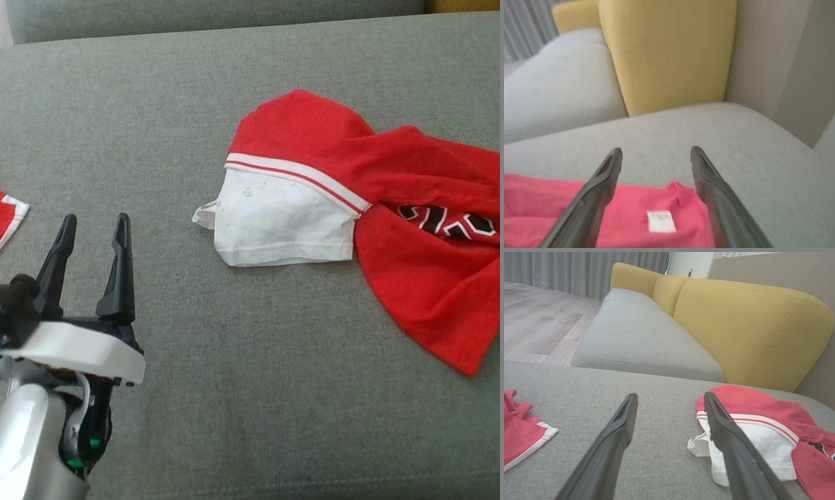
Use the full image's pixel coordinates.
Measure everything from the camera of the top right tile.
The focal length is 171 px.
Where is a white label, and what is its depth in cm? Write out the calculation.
Location: (660, 221)
Edge pixels: (648, 222), (673, 221)
Span in pixels = √((673 − 648)² + (222 − 221)²) = 25 px
Actual span ≈ 2.6 cm
Distance from the camera = focal length × actual span ÷ span in pixels = 171 × 2.6 ÷ 25 = 17.8 cm
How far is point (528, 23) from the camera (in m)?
2.714
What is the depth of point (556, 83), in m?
0.623
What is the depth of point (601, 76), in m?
0.696
